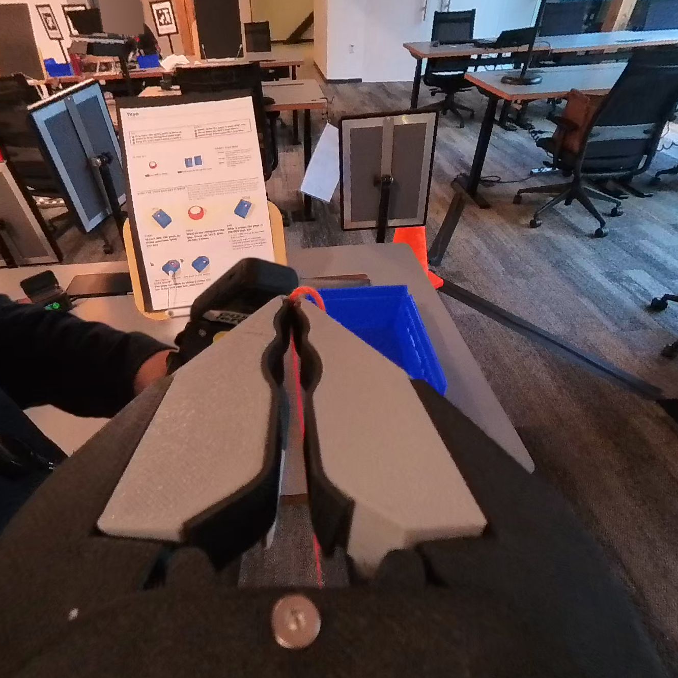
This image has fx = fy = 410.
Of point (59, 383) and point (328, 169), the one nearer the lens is point (59, 383).
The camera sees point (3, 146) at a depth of 222.2 cm.
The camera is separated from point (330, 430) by 8.2 cm.
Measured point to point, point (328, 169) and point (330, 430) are 292.8 cm apart.
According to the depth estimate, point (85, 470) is 6.8 cm from the camera.
